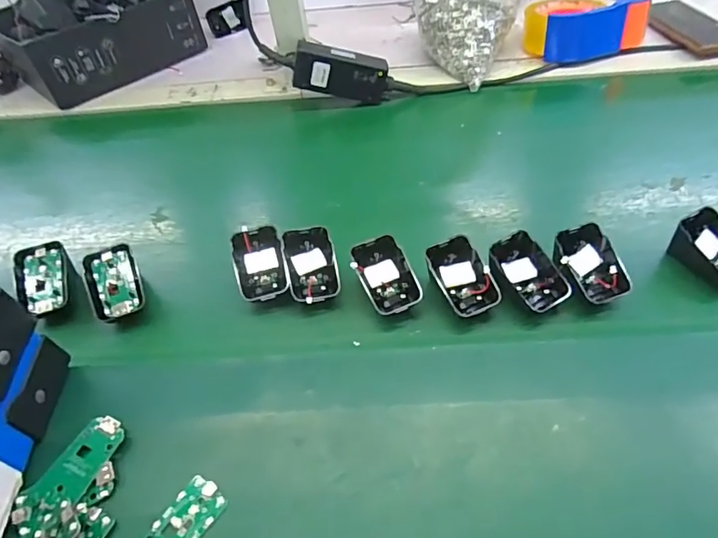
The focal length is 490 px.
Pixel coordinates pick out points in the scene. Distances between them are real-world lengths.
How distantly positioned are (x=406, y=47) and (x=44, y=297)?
1.884 feet

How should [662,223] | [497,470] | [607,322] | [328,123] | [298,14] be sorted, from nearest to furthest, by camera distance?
[497,470]
[607,322]
[662,223]
[298,14]
[328,123]

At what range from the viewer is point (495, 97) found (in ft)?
2.309

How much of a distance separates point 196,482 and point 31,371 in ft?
0.485

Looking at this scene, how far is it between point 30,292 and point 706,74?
83.2cm

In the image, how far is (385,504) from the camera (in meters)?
0.328

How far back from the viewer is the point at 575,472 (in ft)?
1.091

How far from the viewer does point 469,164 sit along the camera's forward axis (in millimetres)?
724

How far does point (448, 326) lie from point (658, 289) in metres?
0.192

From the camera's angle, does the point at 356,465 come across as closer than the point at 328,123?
Yes

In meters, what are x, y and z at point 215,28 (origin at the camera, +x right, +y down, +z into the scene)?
(-0.235, -0.397, 0.823)

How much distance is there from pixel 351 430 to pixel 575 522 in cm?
16.1

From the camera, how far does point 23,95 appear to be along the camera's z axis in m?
0.787

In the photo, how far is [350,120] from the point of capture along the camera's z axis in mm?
688

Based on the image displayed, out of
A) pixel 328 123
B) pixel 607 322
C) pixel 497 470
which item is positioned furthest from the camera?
pixel 328 123

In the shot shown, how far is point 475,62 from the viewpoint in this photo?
25.15 inches

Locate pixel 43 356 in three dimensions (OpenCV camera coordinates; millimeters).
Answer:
(-238, 67, 384)

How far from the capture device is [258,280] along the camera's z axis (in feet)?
1.472

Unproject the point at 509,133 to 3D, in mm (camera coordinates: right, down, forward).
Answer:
(224, -201, 719)

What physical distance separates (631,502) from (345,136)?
1.782 ft

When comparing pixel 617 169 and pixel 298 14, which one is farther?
pixel 617 169

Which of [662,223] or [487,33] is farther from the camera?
[487,33]

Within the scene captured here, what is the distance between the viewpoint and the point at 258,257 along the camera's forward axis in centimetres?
46.2
